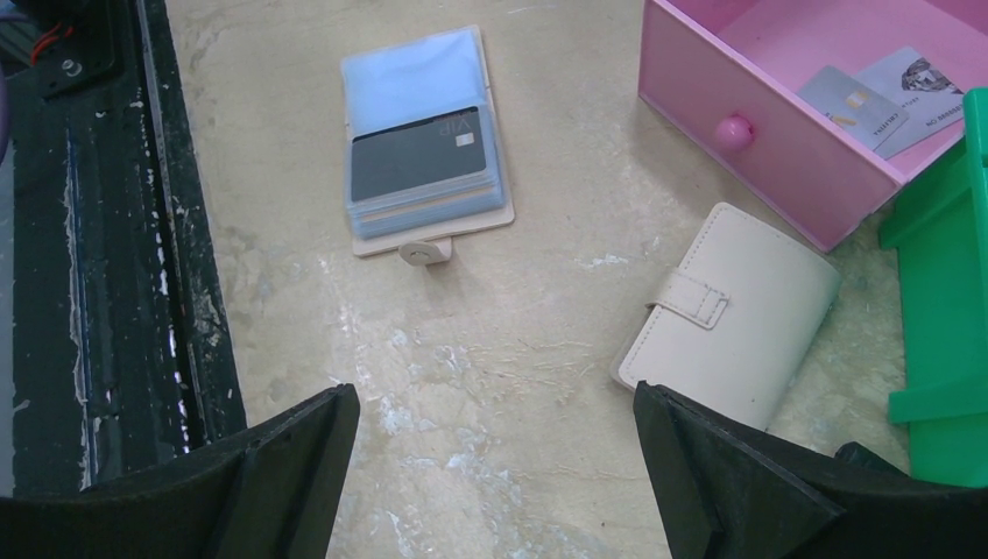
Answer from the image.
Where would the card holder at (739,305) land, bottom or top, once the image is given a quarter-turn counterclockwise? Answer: Top
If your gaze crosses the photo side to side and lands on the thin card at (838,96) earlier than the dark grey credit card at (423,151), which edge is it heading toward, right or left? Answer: Left
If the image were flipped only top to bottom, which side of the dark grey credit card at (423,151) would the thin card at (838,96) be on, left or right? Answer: Right
